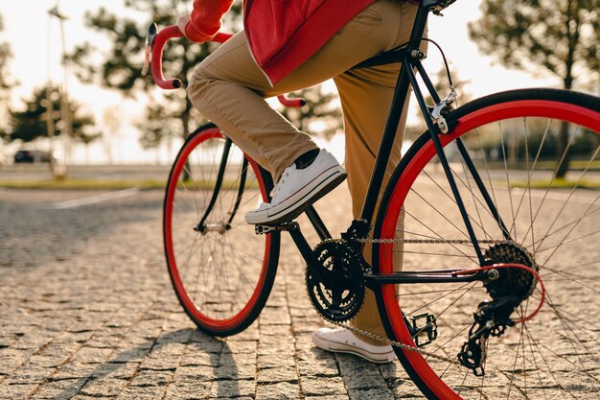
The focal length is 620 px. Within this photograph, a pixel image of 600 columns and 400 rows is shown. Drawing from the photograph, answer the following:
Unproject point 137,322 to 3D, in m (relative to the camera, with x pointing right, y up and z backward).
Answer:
(-0.91, -0.68, -3.45)

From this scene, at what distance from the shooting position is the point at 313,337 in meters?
2.97

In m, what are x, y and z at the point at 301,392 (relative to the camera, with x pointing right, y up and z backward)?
(0.01, -0.75, -2.40)

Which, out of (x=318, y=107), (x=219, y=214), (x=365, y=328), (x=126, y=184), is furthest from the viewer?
(x=318, y=107)

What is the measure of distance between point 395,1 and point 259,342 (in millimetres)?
1770

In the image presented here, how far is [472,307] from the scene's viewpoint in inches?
147

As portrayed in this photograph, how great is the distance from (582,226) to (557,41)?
52.7 feet

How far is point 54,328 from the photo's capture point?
332 cm

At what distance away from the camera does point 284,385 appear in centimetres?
248

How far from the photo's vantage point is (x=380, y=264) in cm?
223

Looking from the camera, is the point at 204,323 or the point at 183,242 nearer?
the point at 204,323

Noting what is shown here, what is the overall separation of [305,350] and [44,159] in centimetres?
6729

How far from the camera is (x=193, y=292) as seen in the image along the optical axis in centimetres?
411

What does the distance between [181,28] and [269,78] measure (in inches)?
28.1

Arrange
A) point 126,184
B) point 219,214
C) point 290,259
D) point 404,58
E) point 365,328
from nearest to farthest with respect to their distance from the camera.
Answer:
point 404,58 → point 365,328 → point 219,214 → point 290,259 → point 126,184

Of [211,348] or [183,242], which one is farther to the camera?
[183,242]

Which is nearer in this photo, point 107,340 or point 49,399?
point 49,399

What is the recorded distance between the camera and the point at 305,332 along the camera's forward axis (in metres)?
3.27

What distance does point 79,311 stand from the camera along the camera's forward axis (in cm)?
370

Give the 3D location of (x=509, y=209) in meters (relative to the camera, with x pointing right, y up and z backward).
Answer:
(3.61, -0.17, -10.66)

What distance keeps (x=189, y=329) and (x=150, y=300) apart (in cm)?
78

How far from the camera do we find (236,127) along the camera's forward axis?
93.9 inches

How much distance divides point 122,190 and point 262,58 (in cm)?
1734
